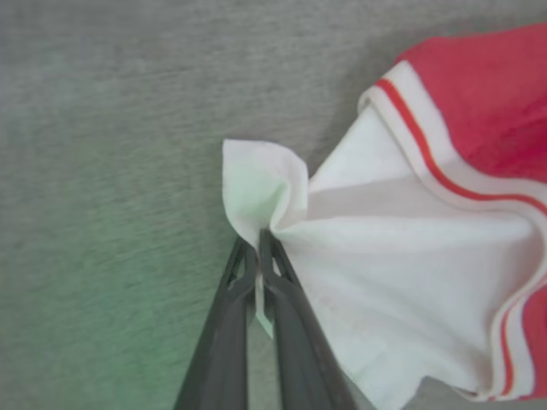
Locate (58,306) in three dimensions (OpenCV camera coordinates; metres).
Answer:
(-0.084, 0.040, 0.105)

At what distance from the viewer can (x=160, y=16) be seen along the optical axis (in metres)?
0.100

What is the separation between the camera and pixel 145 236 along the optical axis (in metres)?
0.109

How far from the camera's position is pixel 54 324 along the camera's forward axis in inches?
4.15

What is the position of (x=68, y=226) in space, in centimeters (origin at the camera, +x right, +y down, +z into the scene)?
(-7.7, 0.8, 10.2)

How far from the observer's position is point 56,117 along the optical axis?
0.096 m

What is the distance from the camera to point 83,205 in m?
0.102

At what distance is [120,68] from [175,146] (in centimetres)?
3.5

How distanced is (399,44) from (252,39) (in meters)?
0.065

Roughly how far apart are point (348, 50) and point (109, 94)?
0.098 m

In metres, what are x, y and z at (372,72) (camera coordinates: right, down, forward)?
(0.043, -0.058, 0.122)

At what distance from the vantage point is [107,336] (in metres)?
0.111

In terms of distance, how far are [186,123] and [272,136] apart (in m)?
0.034

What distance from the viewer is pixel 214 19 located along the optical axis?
0.344 ft

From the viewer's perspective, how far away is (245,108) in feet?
0.366

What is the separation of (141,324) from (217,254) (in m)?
0.042

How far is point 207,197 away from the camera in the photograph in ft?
0.369

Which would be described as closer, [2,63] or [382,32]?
[2,63]
